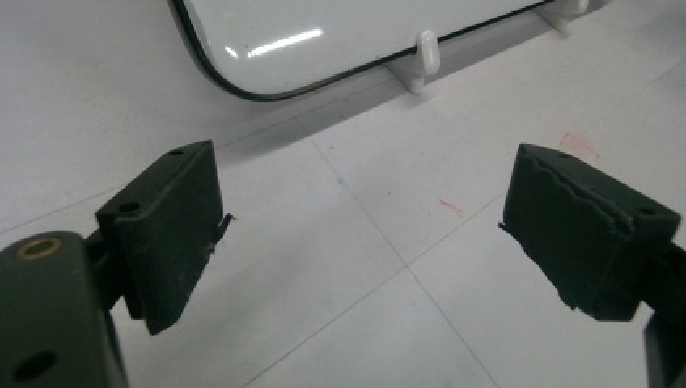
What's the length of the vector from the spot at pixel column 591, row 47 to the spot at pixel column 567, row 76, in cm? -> Roughly 5.9 centimetres.
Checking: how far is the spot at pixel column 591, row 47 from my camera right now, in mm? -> Roughly 288 millimetres.
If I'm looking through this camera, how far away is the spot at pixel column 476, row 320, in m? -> Roughly 0.150 metres.
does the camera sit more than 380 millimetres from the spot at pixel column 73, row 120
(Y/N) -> N.
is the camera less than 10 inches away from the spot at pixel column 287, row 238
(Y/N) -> Y.
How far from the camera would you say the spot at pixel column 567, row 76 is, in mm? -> Roughly 259 millimetres.
